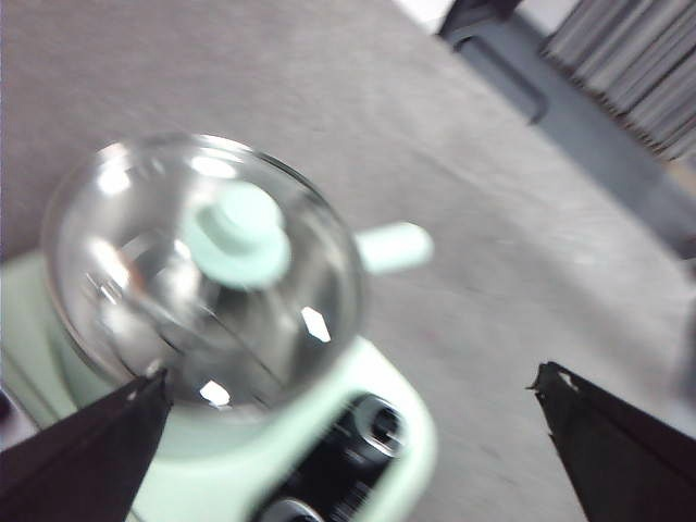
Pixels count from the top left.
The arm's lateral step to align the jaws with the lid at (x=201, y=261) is 7.1 cm left.
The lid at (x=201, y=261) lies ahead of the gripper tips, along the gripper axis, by 10.6 cm.
